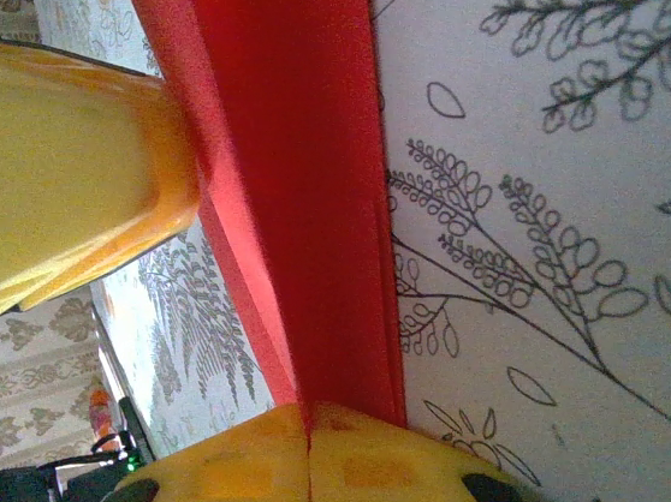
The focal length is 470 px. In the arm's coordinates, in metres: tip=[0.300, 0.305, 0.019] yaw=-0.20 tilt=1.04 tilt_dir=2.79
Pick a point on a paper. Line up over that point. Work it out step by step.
Paper: pixel (534, 72)
Going straight down, the gripper lands at: (345, 409)
Gap right in the picture ≈ 0.035 m
Gap up in the picture ≈ 0.064 m
Picture right, in the arm's axes = (cos(yaw), sin(yaw)) = (cos(-0.20), sin(-0.20)) = (0.980, -0.199)
Picture up, in the arm's axes = (-sin(yaw), cos(yaw)) = (0.199, 0.980)
Move = gap right * picture right + gap up * picture up = 0.035 * (0.980, -0.199) + 0.064 * (0.199, 0.980) = (0.047, 0.056) m
New position = tip + move = (0.300, 0.305) + (0.047, 0.056) = (0.347, 0.361) m
Distance to move = sqrt(0.047^2 + 0.056^2) = 0.073 m
Lined up before the move (within 0.02 m)? 0.073 >= 0.02, so no
